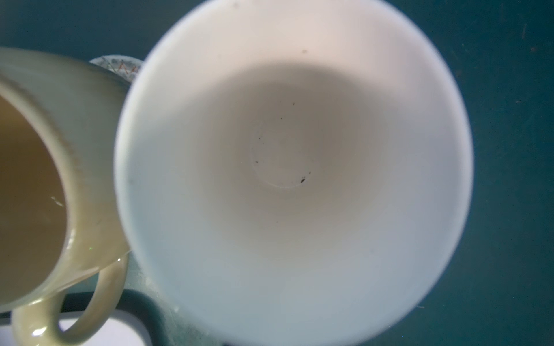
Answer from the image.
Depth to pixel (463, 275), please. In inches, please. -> 6.9
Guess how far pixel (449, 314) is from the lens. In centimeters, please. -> 18.2
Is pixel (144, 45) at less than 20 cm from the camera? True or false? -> true
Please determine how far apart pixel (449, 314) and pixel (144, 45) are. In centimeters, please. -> 33.8
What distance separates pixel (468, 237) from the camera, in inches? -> 6.8
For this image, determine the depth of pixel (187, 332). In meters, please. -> 0.177
